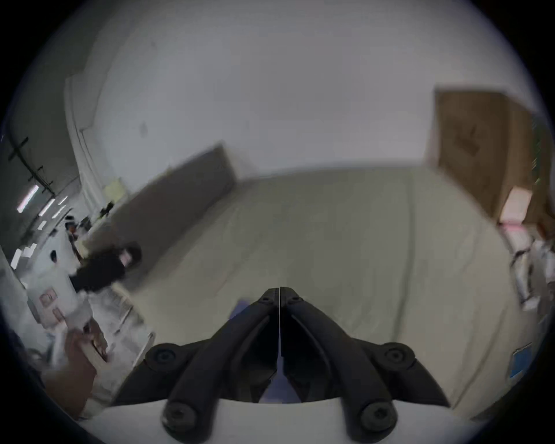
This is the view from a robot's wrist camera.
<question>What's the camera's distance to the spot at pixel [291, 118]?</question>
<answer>898 millimetres.</answer>
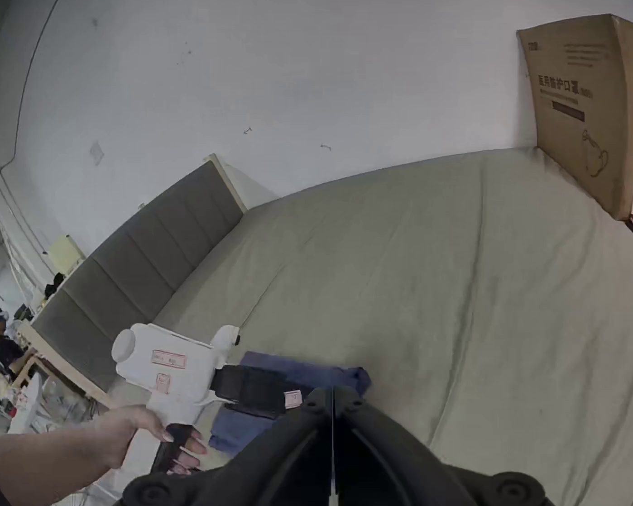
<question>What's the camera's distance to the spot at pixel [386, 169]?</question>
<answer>1056 millimetres.</answer>
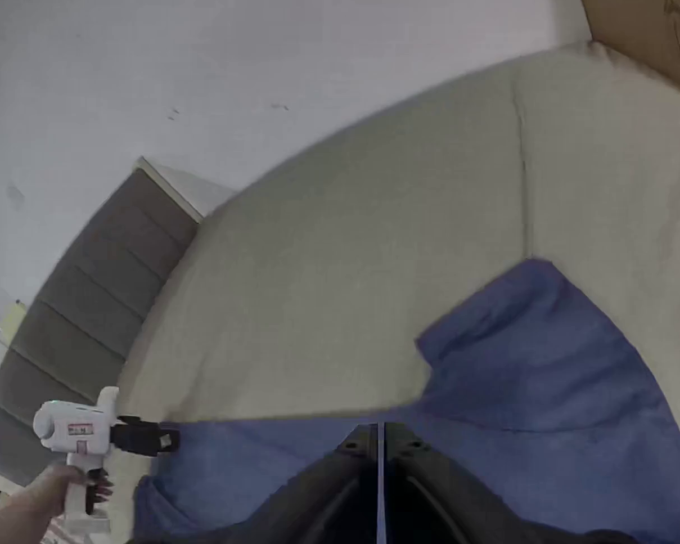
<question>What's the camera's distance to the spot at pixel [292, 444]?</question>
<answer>295 millimetres.</answer>
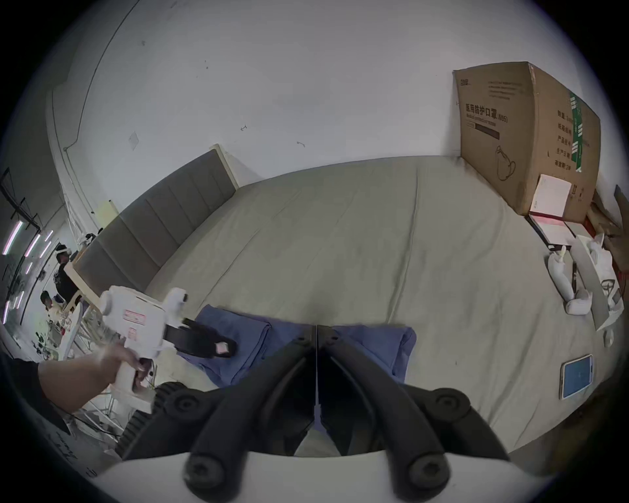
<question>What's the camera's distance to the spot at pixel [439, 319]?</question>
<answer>260 millimetres.</answer>
